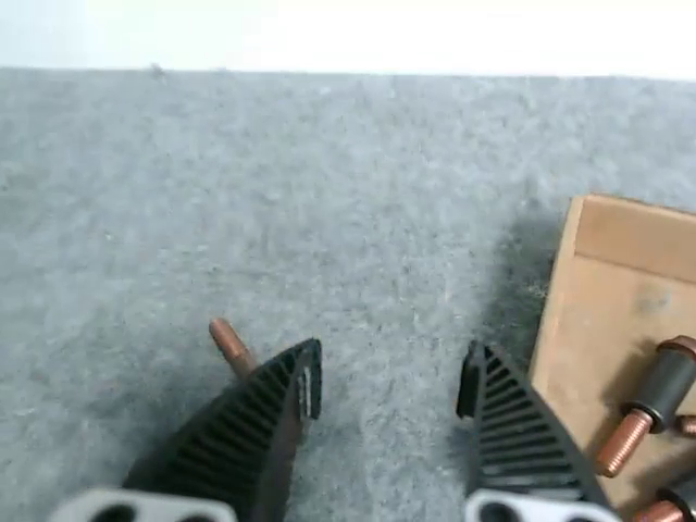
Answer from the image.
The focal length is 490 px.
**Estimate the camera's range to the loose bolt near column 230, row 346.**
23.3 cm

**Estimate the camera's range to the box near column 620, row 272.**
25.3 cm

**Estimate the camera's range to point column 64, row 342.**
24.7 cm

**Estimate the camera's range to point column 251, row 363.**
22.8 cm

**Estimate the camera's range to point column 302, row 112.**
37.8 cm

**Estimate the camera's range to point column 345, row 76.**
40.8 cm

